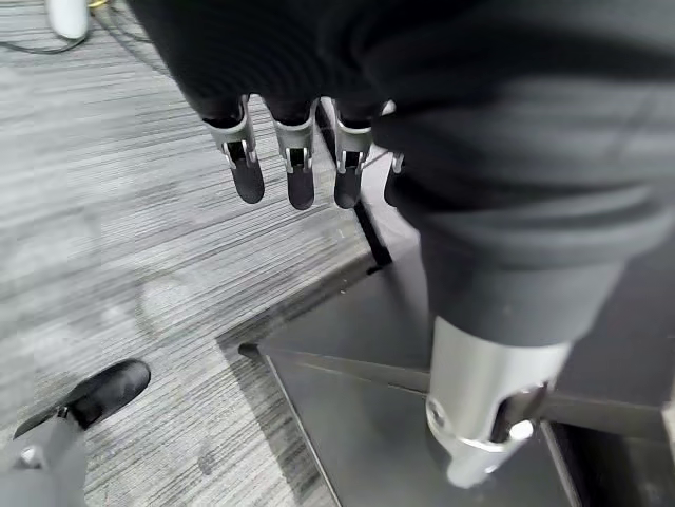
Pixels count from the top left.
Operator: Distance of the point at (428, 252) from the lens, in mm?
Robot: about 69 mm
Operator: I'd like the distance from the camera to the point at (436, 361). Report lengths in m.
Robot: about 0.084 m
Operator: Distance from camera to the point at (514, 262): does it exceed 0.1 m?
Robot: nope
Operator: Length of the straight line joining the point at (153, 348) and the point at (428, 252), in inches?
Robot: about 24.9 in
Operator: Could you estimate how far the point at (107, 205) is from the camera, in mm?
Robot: about 567 mm
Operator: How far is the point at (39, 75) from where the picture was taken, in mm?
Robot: about 535 mm
